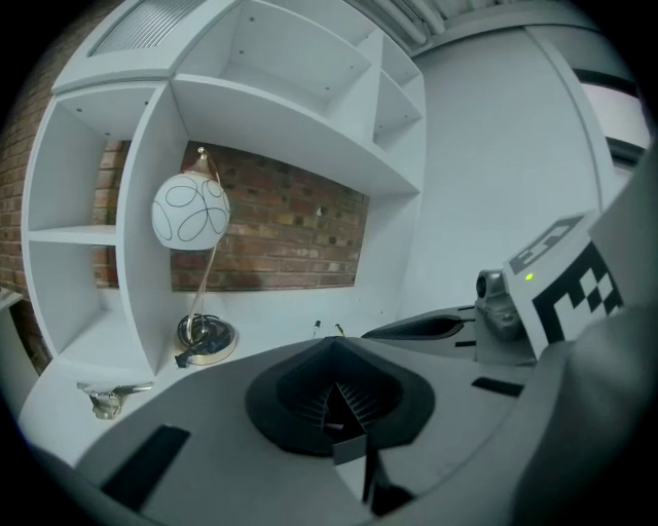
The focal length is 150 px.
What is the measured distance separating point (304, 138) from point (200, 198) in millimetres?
261

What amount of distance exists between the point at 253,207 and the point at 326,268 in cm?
39.6

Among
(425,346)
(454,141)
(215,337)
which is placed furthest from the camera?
(454,141)

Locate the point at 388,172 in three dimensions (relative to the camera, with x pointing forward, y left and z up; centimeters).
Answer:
(40.2, -16.6, 25.9)

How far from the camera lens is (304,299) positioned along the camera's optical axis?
0.576 meters

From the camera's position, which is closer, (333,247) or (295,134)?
(295,134)

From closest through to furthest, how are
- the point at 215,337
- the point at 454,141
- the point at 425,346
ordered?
the point at 425,346, the point at 215,337, the point at 454,141

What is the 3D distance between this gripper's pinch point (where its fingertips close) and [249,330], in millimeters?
401

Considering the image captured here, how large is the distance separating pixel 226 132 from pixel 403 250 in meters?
0.641

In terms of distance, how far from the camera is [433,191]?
0.462 meters

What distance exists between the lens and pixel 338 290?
666 mm

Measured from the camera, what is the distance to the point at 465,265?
392 millimetres

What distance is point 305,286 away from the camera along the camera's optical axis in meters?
0.664

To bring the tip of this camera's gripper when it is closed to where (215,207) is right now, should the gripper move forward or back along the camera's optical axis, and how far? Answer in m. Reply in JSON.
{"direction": "forward", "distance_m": 0.086}

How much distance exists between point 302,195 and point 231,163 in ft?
0.898

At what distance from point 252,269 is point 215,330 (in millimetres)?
262

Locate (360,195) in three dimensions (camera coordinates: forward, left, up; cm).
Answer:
(72.1, -14.3, 32.0)

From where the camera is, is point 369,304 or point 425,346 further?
point 369,304

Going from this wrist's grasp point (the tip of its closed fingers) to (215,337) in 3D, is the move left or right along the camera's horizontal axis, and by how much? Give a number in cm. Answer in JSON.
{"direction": "left", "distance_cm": 25.7}

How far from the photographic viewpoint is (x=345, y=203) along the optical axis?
68.6cm

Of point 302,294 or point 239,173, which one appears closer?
point 239,173

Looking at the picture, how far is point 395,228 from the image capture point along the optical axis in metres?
0.569

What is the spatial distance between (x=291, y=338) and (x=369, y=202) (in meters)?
0.625

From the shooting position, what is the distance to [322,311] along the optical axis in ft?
1.955

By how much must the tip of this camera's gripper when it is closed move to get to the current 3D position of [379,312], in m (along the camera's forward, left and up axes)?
(0.502, -0.194, -0.162)

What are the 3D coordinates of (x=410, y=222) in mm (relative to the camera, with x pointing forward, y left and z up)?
(517, -287, 139)

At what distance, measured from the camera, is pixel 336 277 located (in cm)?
75.2
